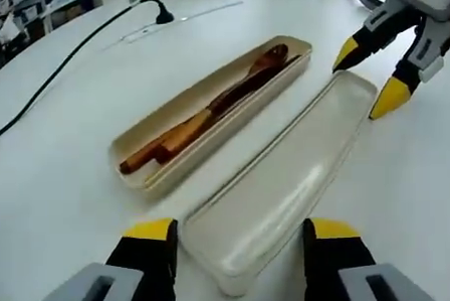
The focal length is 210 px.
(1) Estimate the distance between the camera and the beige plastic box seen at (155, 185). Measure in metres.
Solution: 0.130m
